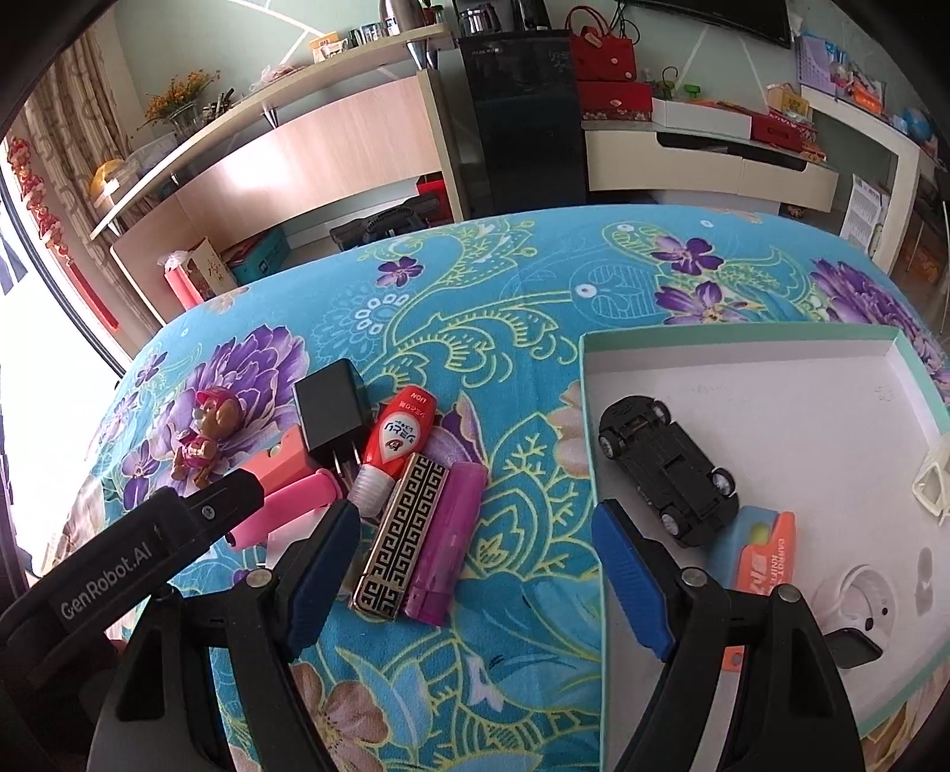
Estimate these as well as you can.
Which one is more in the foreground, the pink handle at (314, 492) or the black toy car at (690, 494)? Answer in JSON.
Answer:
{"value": "black toy car"}
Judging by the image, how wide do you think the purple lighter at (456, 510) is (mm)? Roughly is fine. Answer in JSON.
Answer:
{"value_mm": 19}
